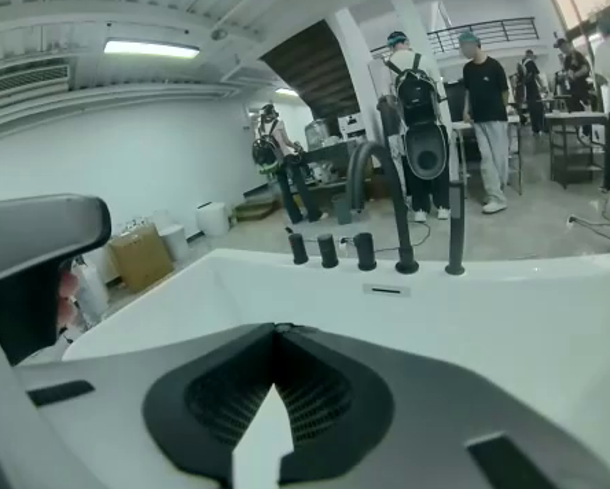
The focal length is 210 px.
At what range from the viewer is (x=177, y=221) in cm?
297.7

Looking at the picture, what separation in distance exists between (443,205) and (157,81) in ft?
14.267

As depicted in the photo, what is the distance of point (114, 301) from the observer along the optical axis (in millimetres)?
1775

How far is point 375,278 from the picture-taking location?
49.0 cm

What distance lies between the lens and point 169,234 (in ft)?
7.937

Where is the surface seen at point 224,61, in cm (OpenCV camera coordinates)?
(-127.7, -308.7, 252.9)

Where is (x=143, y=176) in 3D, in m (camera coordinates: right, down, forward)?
(-2.407, -0.982, 2.435)

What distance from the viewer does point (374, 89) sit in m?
3.095

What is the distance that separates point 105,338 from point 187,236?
2.997 meters

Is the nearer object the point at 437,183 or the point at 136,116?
the point at 437,183

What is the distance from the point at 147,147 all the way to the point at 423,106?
11.686 ft

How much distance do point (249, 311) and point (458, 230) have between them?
0.782 metres

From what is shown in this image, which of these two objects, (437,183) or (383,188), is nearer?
(437,183)

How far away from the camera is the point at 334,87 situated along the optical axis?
3.420 m

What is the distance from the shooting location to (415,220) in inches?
74.63

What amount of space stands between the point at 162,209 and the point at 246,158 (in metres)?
2.174

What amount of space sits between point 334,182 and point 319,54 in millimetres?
2328

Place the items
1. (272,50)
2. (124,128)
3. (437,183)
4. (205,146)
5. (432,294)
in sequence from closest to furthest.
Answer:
1. (432,294)
2. (437,183)
3. (124,128)
4. (272,50)
5. (205,146)

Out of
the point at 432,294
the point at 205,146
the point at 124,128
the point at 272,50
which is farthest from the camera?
the point at 205,146

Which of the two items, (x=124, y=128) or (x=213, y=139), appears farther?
(x=213, y=139)

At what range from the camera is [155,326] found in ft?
2.115

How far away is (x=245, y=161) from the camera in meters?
4.113

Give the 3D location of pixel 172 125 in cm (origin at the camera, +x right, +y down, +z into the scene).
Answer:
(-219.4, -197.5, 268.8)
